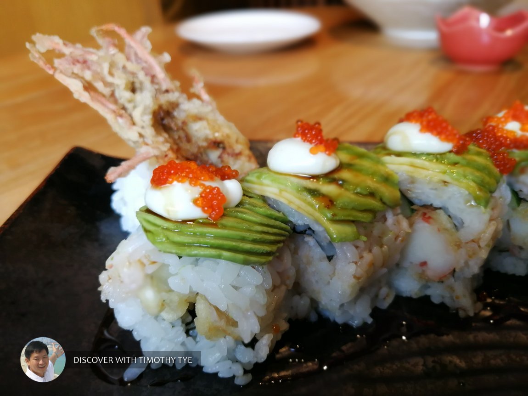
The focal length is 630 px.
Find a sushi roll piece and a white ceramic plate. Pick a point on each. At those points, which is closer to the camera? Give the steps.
Sushi roll piece: pixel (202, 270), depth: about 16.4 cm
White ceramic plate: pixel (249, 30), depth: about 45.3 cm
Comparison: 16.4 < 45.3
Closer to the camera: sushi roll piece
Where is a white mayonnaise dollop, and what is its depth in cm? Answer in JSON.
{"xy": [185, 198], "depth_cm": 16.1}
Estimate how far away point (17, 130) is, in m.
0.310
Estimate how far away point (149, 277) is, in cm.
16.6
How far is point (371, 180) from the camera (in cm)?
18.0
